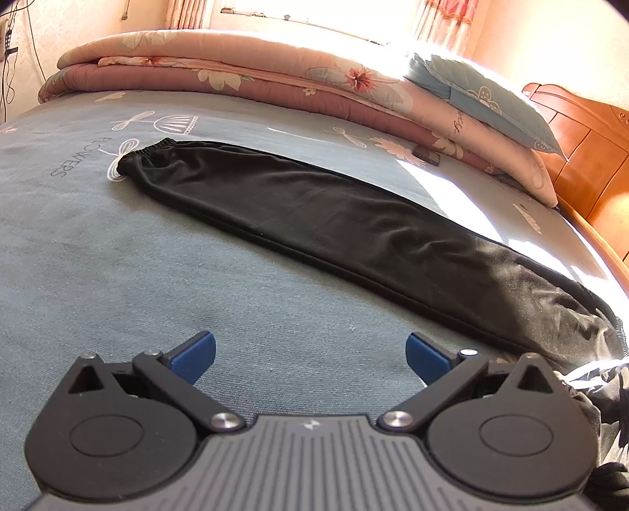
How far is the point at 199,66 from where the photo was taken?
2.076ft

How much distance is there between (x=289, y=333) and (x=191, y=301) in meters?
0.072

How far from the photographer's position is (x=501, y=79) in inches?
28.53

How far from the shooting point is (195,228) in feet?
0.825

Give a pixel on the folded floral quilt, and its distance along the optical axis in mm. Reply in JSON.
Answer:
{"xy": [244, 74], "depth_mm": 665}

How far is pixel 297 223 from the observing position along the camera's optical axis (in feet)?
0.965

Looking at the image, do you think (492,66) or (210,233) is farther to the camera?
(492,66)

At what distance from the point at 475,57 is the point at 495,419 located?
8.941 feet

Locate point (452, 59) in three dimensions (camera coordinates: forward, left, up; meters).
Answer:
(0.642, -0.420, 0.620)

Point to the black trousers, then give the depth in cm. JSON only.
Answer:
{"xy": [314, 208], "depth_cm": 32.9}

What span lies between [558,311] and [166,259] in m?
0.495

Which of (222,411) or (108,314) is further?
(108,314)

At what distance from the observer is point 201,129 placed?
0.441 metres

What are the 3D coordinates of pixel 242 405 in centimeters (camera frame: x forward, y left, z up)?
(15.2, 4.0, -7.9)

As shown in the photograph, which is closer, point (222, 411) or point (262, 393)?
point (222, 411)

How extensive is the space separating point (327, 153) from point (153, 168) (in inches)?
11.45

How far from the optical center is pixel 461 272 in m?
0.320

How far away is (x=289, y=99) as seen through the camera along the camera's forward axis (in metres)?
0.709

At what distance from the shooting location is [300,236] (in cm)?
27.4
